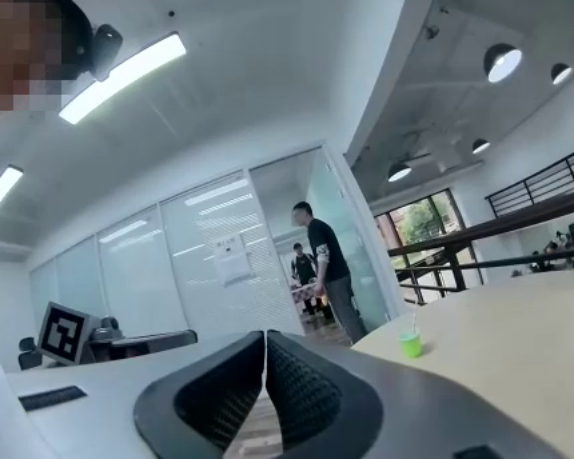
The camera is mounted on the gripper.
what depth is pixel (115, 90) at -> 106 centimetres
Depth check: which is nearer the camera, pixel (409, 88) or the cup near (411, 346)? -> the cup near (411, 346)
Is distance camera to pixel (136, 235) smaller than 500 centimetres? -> yes
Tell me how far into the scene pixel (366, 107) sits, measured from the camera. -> 148 centimetres
